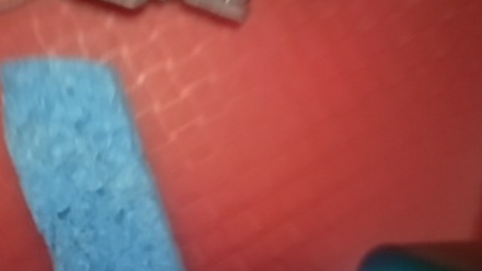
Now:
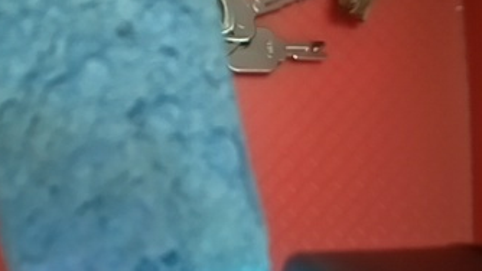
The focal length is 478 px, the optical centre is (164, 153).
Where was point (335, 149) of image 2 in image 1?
[215, 188]
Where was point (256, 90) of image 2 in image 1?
[103, 36]
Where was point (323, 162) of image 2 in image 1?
[186, 205]
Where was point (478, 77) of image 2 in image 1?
out of view
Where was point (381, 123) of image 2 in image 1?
[315, 171]
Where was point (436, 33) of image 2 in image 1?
[456, 53]
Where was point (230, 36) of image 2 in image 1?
out of view
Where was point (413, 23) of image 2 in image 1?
[422, 22]
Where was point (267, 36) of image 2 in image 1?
out of view
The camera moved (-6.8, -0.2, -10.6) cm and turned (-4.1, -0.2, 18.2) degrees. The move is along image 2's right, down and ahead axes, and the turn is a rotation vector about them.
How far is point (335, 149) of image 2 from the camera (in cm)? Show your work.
Match in image 1: (215, 188)
Lens distortion: small
Without the rotation = (215, 188) rotated by (4.1, 0.2, -18.2) degrees = (220, 136)
Parallax in x = 220 - 335 = -115 px
Pixels from centre = 220 - 164 = 56 px
Depth = (focal length * move right - pixels from centre * move ahead) / parallax = (478 * (-6.8) - 56 * (-10.6)) / (-115) = (-3250.4 - (-593.6)) / (-115) = -2656.8 / (-115) = 23.1 cm
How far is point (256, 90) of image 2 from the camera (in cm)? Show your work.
Match in image 1: (103, 36)
Lens distortion: small
Without the rotation = (103, 36) rotated by (4.1, 0.2, -18.2) degrees = (64, 25)
Parallax in x = 64 - 256 = -192 px
Pixels from centre = 64 - 164 = -100 px
Depth = (focal length * move right - pixels from centre * move ahead) / parallax = (478 * (-6.8) - (-100) * (-10.6)) / (-192) = (-3250.4 - 1060) / (-192) = -4310.4 / (-192) = 22.4 cm
